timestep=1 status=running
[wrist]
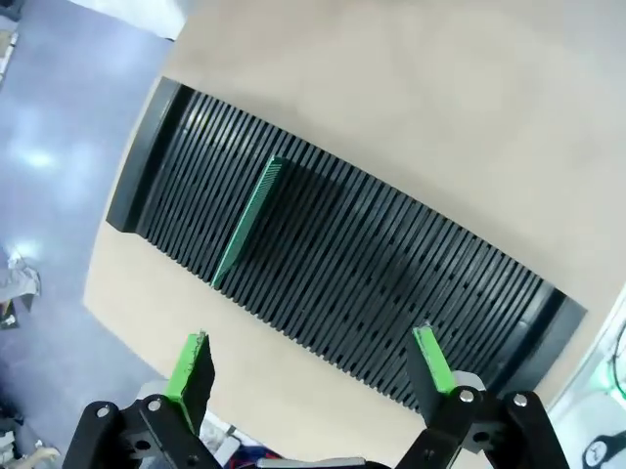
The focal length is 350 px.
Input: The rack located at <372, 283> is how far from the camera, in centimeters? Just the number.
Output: 31.9
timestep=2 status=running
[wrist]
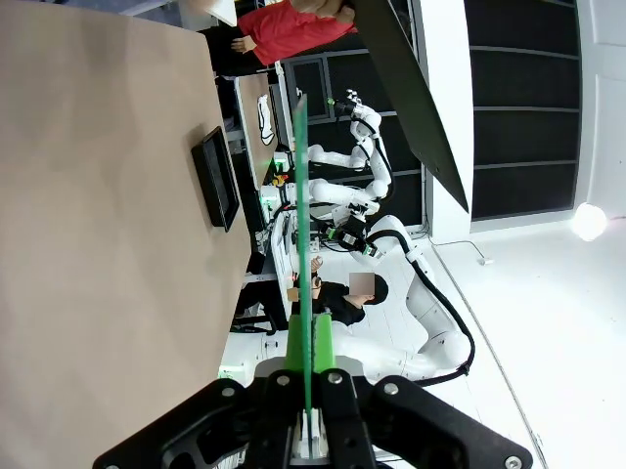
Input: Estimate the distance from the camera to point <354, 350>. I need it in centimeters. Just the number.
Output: 88.3
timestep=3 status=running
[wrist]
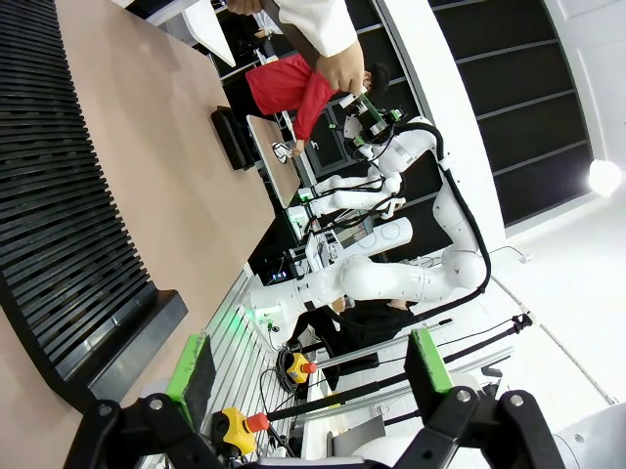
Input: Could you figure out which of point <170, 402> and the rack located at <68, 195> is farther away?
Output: rack located at <68, 195>
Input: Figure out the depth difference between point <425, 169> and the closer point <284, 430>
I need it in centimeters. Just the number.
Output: 408.5
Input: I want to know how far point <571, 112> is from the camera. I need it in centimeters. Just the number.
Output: 441.1
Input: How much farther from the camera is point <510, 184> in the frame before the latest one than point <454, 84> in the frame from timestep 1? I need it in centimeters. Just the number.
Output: 463.7
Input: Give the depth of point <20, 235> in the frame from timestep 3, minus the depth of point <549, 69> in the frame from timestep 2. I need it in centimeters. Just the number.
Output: -377.1
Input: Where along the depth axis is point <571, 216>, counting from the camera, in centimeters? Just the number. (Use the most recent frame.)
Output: 464.1
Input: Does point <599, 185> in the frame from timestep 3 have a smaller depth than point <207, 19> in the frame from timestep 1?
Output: No.
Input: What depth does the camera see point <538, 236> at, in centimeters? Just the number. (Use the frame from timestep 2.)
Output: 476.3
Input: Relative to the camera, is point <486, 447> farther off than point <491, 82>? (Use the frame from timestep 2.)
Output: No.
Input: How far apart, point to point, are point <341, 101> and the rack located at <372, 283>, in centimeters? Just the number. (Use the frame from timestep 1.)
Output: 18.0
